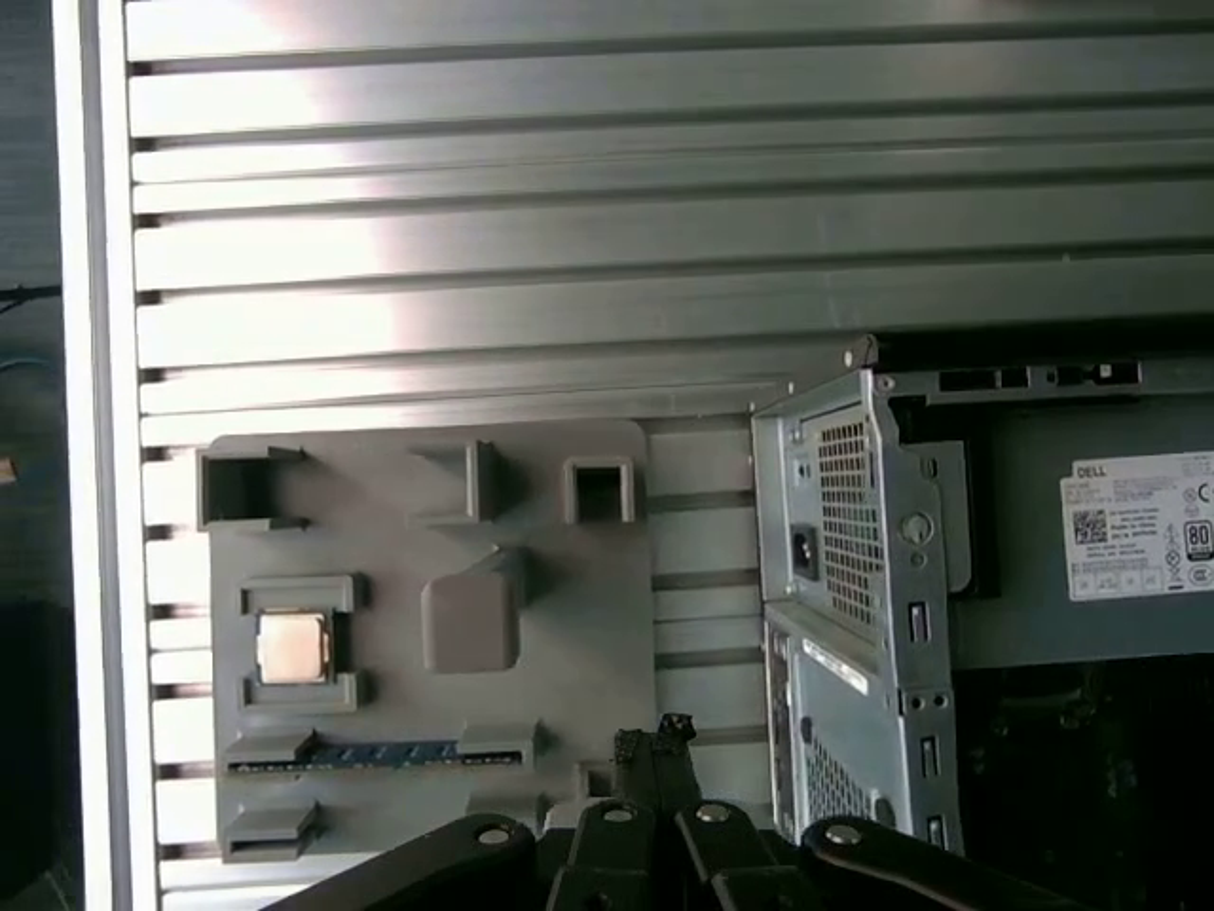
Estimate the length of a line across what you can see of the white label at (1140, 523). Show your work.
Actual size ~ 4.2 cm
Opposite edges: (1136, 459), (1146, 595)
Apparent size = sqrt((1146 - 1136)**2 + (595 - 459)**2) = 136 px
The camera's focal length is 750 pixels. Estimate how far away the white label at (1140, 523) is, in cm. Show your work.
Distance from the camera = focal length * actual size / apparent size = 750 * 4.2 / 136 = 23.2 cm
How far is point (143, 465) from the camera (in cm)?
38.0
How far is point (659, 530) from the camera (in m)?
0.383
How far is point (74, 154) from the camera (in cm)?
38.3
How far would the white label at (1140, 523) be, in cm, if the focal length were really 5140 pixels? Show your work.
Distance from the camera = focal length * actual size / apparent size = 5140 * 4.2 / 136 = 158.7 cm
